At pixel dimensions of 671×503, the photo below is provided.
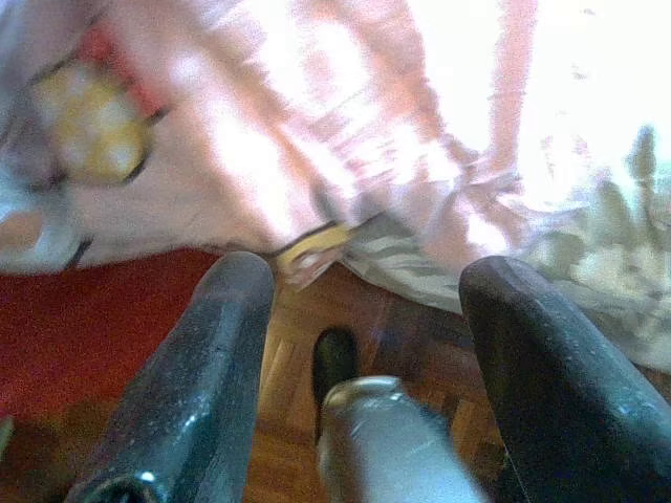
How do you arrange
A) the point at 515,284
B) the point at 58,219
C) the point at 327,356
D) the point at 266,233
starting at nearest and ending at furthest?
the point at 515,284 < the point at 266,233 < the point at 58,219 < the point at 327,356

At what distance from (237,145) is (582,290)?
0.25 metres

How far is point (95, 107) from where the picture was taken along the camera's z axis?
0.756 ft

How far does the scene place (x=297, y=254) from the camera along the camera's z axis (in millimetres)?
246

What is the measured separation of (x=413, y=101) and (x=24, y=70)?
0.22 m

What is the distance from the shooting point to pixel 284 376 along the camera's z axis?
0.67m

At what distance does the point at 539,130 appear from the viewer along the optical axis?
229 mm

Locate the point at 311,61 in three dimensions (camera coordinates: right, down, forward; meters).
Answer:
(-0.012, -0.089, 0.202)

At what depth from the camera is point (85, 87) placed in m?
0.23

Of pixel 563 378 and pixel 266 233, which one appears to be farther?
pixel 266 233

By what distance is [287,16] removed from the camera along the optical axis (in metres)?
0.19

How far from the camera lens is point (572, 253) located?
0.27 m

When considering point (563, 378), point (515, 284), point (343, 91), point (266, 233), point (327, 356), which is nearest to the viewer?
point (563, 378)

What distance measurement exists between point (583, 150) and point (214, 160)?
0.20 m

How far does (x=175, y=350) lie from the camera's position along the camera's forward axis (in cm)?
6.3

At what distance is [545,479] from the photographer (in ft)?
0.22

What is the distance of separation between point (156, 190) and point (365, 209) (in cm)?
12.2

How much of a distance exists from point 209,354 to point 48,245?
278 mm

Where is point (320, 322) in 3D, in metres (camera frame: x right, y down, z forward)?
(-0.027, 0.120, 0.674)

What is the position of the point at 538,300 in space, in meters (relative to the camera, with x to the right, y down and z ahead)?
(0.036, 0.010, 0.076)

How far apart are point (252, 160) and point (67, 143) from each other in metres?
0.11

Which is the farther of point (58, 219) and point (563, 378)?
point (58, 219)
